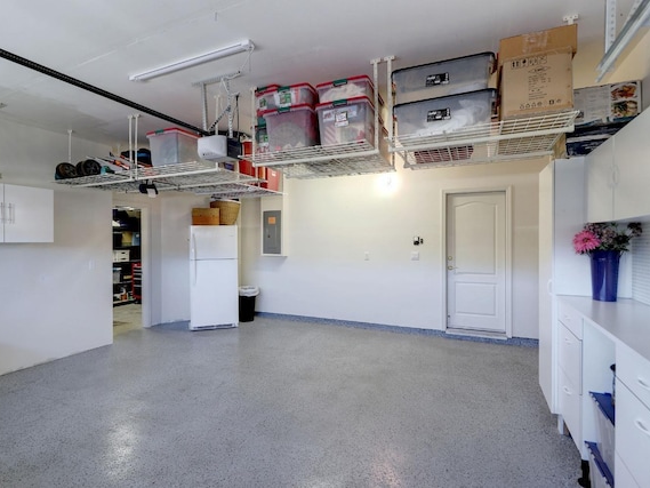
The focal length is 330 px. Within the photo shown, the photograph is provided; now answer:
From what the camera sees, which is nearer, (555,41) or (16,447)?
(555,41)

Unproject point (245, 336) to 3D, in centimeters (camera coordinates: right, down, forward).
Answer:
(-117, 136, 485)

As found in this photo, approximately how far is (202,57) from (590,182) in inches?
110

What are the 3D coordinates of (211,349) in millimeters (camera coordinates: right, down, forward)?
(-1473, 1371, 4310)

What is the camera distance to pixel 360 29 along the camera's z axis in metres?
2.06

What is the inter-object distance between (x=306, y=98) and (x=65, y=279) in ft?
12.5

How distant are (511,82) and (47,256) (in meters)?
4.95

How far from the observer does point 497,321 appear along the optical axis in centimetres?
451

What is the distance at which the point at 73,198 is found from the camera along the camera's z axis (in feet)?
13.8

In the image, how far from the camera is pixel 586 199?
227 centimetres

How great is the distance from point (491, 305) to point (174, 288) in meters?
5.07

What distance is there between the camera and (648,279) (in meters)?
2.10

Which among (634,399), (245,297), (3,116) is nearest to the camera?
(634,399)

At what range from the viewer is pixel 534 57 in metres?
1.86

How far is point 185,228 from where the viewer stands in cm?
585

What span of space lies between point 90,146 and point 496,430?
18.0 ft

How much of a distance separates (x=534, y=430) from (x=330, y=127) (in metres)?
2.64

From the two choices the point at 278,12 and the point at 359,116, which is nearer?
the point at 278,12

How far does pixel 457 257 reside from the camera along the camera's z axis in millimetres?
4710

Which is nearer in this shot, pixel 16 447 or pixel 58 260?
pixel 16 447

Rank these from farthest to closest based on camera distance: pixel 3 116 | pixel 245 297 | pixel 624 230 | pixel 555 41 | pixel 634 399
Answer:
1. pixel 245 297
2. pixel 3 116
3. pixel 624 230
4. pixel 555 41
5. pixel 634 399

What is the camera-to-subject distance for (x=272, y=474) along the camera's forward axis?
78.1 inches

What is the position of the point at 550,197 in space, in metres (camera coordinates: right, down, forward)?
(1.65, -0.34, 2.41)
